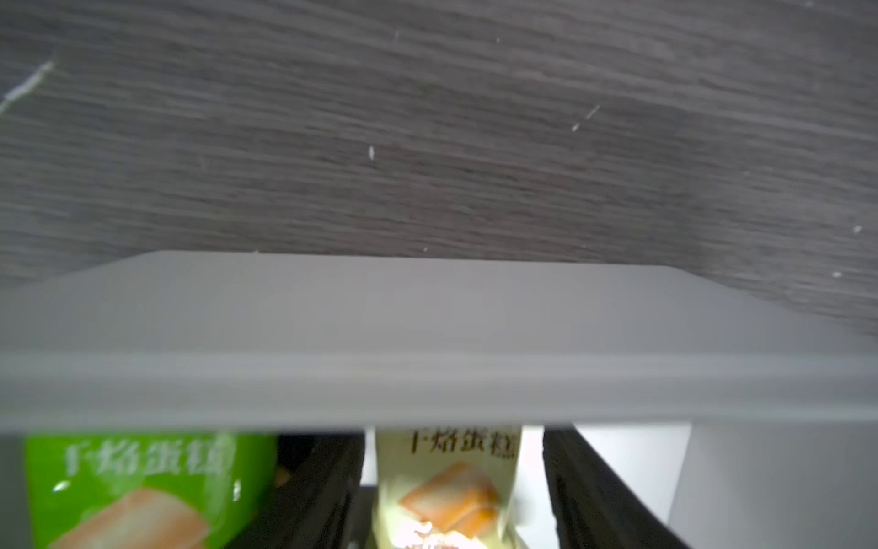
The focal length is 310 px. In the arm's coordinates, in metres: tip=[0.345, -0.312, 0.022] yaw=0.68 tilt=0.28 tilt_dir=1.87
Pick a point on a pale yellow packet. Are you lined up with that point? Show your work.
Pale yellow packet: at (446, 470)
Going straight down, the gripper lands at: (442, 440)
Gap right in the picture: about 0.000 m
Gap up in the picture: about 0.006 m, after correcting for the viewing angle (in raw pixels, the point is below the landing spot)
Picture right, in the arm's axes = (cos(yaw), sin(yaw)) = (cos(0.68), sin(0.68)) = (0.778, 0.629)
Picture up, in the arm's axes = (-sin(yaw), cos(yaw)) = (-0.629, 0.778)
Move = gap right * picture right + gap up * picture up = 0.000 * (0.778, 0.629) + 0.006 * (-0.629, 0.778) = (-0.004, 0.005) m
Goal = tip + move = (0.345, -0.312) + (-0.004, 0.005) = (0.341, -0.307) m
Distance to move = sqrt((-0.004)^2 + 0.005^2) = 0.006 m
Lined up (within 0.02 m)? 0.006 < 0.02, so yes
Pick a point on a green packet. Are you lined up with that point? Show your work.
Green packet: at (120, 490)
Going straight down, the gripper lands at: (442, 440)
Gap right in the picture: about -0.065 m
Gap up in the picture: about 0.018 m, after correcting for the viewing angle (in raw pixels, the point is below the landing spot)
Picture right, in the arm's axes = (cos(yaw), sin(yaw)) = (cos(0.68), sin(0.68)) = (0.778, 0.629)
Picture up, in the arm's axes = (-sin(yaw), cos(yaw)) = (-0.629, 0.778)
Move = gap right * picture right + gap up * picture up = -0.065 * (0.778, 0.629) + 0.018 * (-0.629, 0.778) = (-0.062, -0.027) m
Goal = tip + move = (0.345, -0.312) + (-0.062, -0.027) = (0.283, -0.339) m
Distance to move = sqrt((-0.062)^2 + (-0.027)^2) = 0.068 m
Lined up (within 0.02 m)? 0.068 >= 0.02, so no
